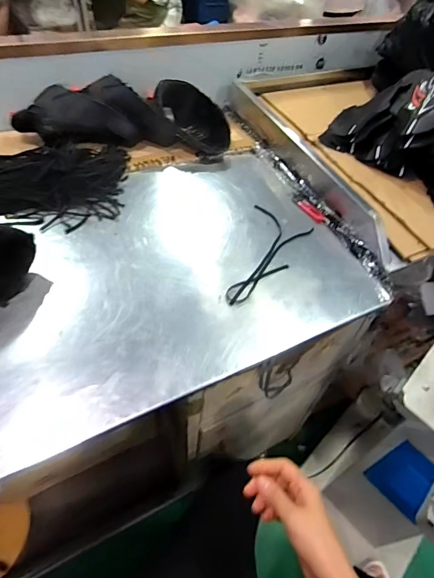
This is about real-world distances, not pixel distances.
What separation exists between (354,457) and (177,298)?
792mm

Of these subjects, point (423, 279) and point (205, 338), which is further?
point (423, 279)

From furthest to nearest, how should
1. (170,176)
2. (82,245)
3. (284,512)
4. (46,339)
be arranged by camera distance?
(170,176) > (82,245) > (46,339) > (284,512)

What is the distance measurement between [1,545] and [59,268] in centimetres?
76.0

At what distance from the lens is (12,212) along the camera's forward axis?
68.3cm

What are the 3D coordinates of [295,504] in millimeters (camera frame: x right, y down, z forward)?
(87, 230, 442)

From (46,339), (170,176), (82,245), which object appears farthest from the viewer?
(170,176)

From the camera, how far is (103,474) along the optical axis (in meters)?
1.09

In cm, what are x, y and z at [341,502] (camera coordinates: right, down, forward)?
(35.7, 59.6, 114.4)

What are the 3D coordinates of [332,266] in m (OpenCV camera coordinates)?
(0.208, -0.043, 0.681)

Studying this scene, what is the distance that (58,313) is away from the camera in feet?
1.96

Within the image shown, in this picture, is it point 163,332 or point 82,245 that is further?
point 82,245

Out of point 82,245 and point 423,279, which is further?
point 423,279

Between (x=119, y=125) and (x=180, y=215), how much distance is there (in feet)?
0.84

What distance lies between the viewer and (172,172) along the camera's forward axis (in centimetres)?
79.7

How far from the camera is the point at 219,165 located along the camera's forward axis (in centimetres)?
82.8

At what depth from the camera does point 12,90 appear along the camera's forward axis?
862 millimetres

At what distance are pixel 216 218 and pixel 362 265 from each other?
28.8cm

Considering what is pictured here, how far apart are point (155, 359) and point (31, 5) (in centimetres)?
215.0

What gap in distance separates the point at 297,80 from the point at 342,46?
16.9cm

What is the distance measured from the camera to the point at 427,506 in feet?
1.82

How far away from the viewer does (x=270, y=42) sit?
91.8 centimetres

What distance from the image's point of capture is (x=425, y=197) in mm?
750
